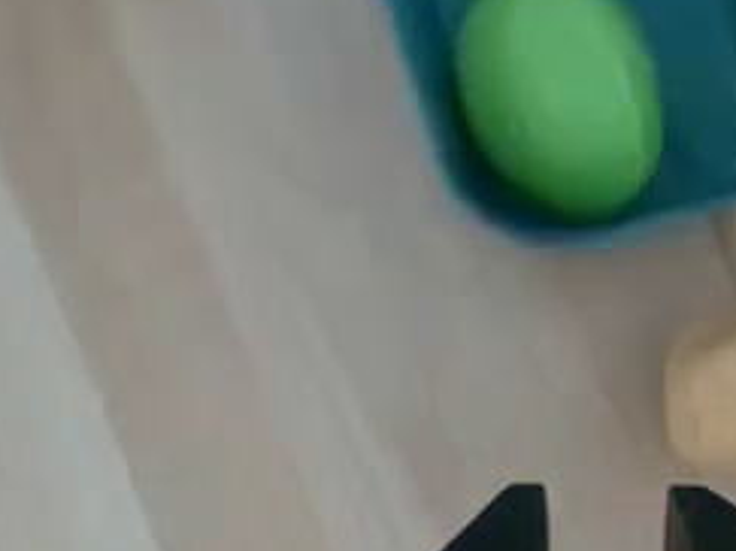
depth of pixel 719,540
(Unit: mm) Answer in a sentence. The estimated depth of pixel 719,540 from the camera is 84mm.
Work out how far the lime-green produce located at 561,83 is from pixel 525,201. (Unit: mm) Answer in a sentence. A string stretched from the lime-green produce located at 561,83 to pixel 525,201 would measure 33mm.
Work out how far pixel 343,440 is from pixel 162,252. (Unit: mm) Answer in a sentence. Between pixel 343,440 and pixel 162,252, the distance is 80mm.
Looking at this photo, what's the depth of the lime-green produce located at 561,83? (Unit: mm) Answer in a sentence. The distance from the camera to the lime-green produce located at 561,83 is 249mm.
